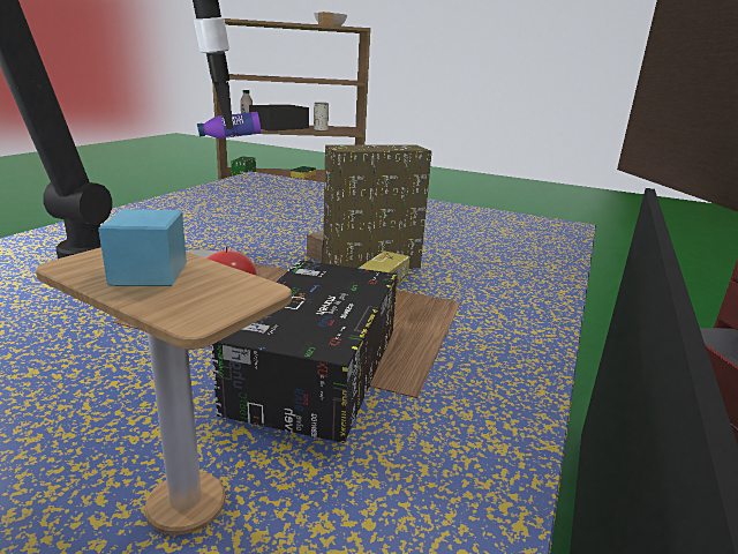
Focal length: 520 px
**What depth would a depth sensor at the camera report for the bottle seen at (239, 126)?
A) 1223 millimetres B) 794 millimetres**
A) 1223 millimetres

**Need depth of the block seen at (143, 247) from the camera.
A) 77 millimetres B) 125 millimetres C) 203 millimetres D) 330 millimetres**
D) 330 millimetres

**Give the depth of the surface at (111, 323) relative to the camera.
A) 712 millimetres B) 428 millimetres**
A) 712 millimetres

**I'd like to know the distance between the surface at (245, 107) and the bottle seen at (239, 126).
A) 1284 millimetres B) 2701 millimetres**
A) 1284 millimetres

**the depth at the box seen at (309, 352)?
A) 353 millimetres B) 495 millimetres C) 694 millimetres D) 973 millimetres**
B) 495 millimetres

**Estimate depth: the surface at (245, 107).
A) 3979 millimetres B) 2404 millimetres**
B) 2404 millimetres

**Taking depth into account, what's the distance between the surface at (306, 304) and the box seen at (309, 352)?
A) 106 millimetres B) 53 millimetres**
A) 106 millimetres

